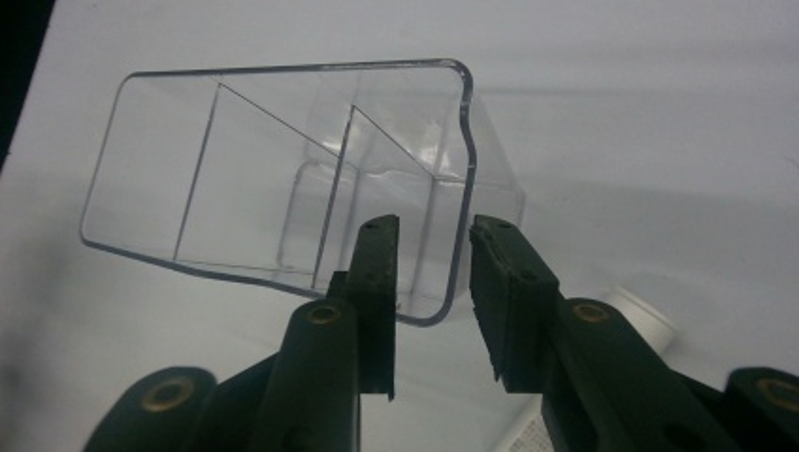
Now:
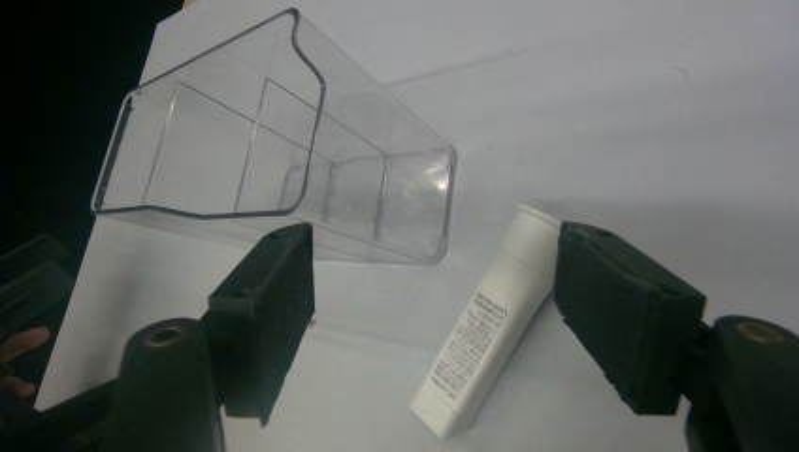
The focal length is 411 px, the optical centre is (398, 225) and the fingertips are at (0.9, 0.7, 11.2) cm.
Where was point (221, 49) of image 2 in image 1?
[314, 73]
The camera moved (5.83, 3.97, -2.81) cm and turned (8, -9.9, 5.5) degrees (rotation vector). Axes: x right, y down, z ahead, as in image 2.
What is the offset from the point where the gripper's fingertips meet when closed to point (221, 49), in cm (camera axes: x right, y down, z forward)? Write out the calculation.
In image 1: (314, 73)
Lens distortion: small
Without the rotation = (314, 73) rotated by (-8, 9.9, -5.5) degrees = (377, 143)
Shift in x = 377 - 221 = 156 px
Pixels from centre = 377 - 398 = -21 px
Depth = (focal length * move right - pixels from centre * move ahead) / shift = (411 * 5.83 - (-21) * (-2.81)) / 156 = (2396.13 - 59.01) / 156 = 2337.12 / 156 = 15.0 cm
Right of the camera = (x - centre x) * depth / focal length = (221 - 398) * 15.0 / 411 = -6.5 cm
Down from the camera = (y - centre y) * depth / focal length = (49 - 225) * 15.0 / 411 = -6.4 cm
From the fingertips = (right, down, depth) - fingertips = (-6.5, -6.4, 15.0) - (0.9, 0.7, 11.2) = (-7.4, -7.1, 3.8) cm
Between the fingers? no
